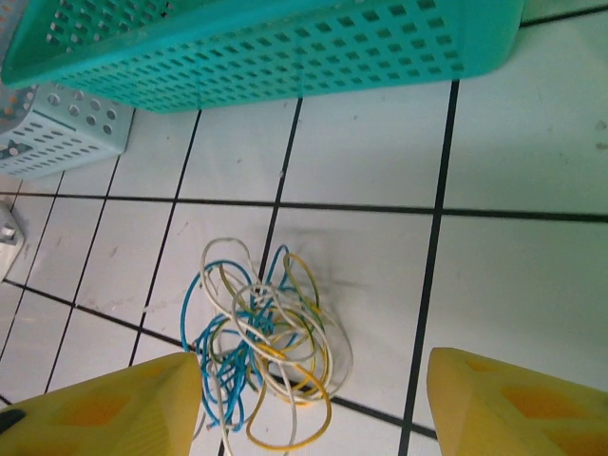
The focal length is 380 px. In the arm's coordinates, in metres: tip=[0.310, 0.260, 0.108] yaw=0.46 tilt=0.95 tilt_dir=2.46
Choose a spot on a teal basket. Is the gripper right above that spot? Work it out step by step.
Teal basket: at (155, 70)
Where the gripper would land: (419, 372)
Error right in the picture ≈ -0.112 m
Error up in the picture ≈ 0.168 m
Picture right, in the arm's axes = (cos(yaw), sin(yaw)) = (cos(0.46), sin(0.46)) = (0.896, 0.444)
Picture up, in the arm's axes = (-sin(yaw), cos(yaw)) = (-0.444, 0.896)
Move = error right · picture right + error up · picture up = -0.112 · (0.896, 0.444) + 0.168 · (-0.444, 0.896) = (-0.175, 0.101) m
New position = tip + move = (0.310, 0.260) + (-0.175, 0.101) = (0.135, 0.361) m
Distance to move = √((-0.175)² + 0.101²) = 0.202 m
Lined up (within 0.02 m)? 0.202 ≥ 0.02, so no
